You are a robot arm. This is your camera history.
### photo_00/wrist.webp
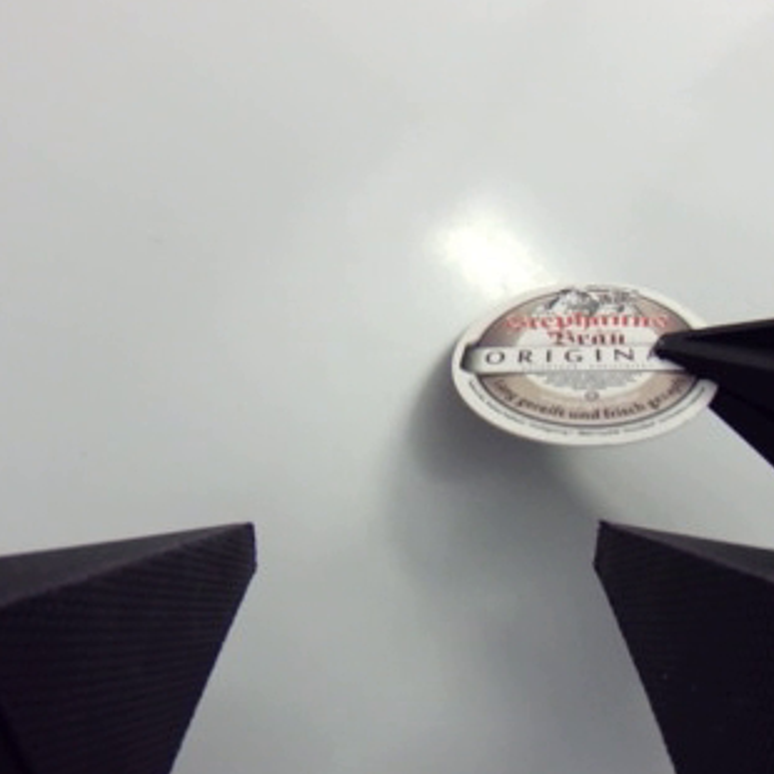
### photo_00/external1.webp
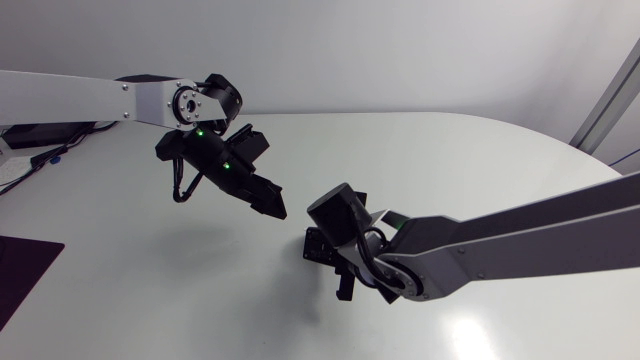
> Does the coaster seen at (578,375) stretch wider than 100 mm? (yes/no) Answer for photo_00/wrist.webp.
no
